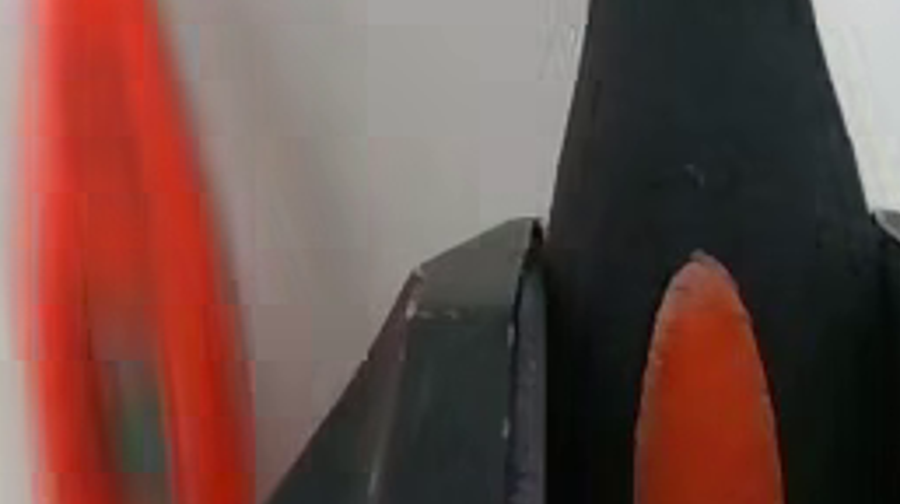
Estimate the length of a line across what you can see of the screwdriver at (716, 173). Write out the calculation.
True size: about 1.8 cm
Opposite edges: (557, 176), (855, 172)
Size in pixels = sqrt((855 - 557)^2 + (176 - 172)^2) = 298 px
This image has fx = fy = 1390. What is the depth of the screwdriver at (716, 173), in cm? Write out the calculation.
Distance = focal length * true size / size in pixels = 1390 * 1.8 / 298 = 8.4 cm
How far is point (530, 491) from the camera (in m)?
0.07
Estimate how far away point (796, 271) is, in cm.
8.1
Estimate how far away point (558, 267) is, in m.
0.09
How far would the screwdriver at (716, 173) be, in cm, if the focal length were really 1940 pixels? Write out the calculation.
Distance = focal length * true size / size in pixels = 1940 * 1.8 / 298 = 11.7 cm
